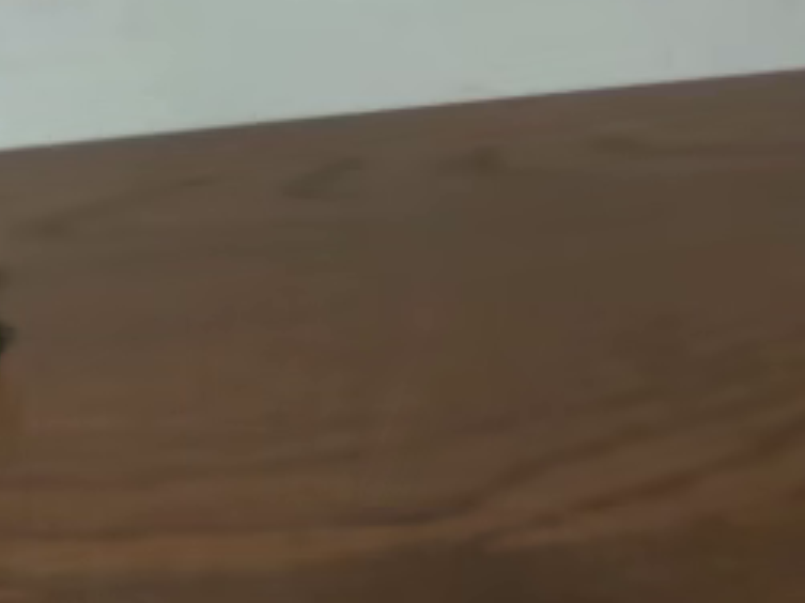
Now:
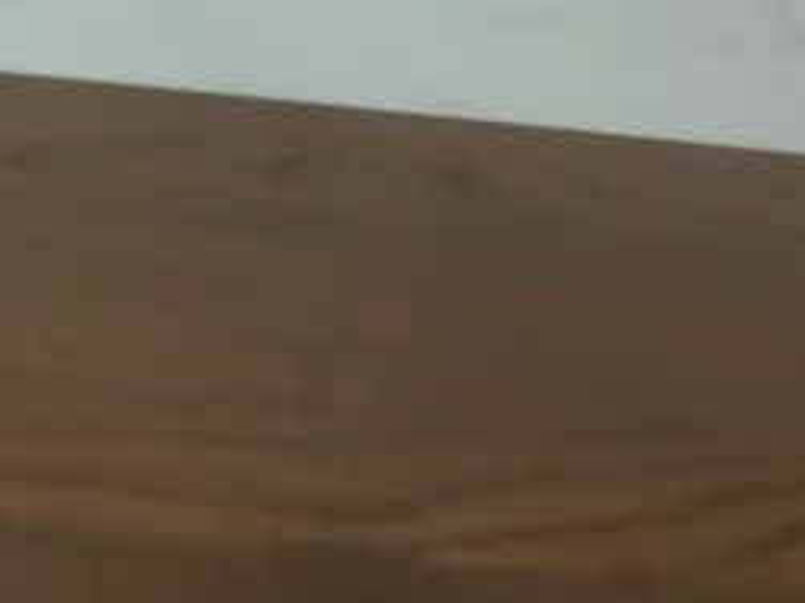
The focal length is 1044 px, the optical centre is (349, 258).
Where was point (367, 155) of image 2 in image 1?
[384, 157]
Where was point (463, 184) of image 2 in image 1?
[483, 166]
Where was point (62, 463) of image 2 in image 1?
[127, 515]
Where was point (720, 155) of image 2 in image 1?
[740, 85]
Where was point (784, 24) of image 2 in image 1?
out of view
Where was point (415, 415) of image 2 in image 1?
[466, 404]
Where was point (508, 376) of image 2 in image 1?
[554, 349]
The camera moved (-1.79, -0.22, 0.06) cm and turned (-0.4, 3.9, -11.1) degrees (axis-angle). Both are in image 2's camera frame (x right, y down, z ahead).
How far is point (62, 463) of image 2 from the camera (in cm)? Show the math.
Match in image 1: (127, 515)
Lens distortion: small
Corrected for the turn = (127, 515) rotated by (0.4, -3.9, 11.1) degrees = (7, 457)
Disparity in x = 7 - 62 = -55 px
Pixels from centre = 7 - 349 = -342 px
Depth = (focal length * move right - pixels from centre * move ahead) / disparity = (1044 * (-1.79) - (-342) * 0.06) / (-55) = (-1868.76 - (-20.52)) / (-55) = -1848.24 / (-55) = 33.6 cm
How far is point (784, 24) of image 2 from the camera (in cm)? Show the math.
Match in image 1: out of view, so can't triangulate
Depth: about 60.2 cm
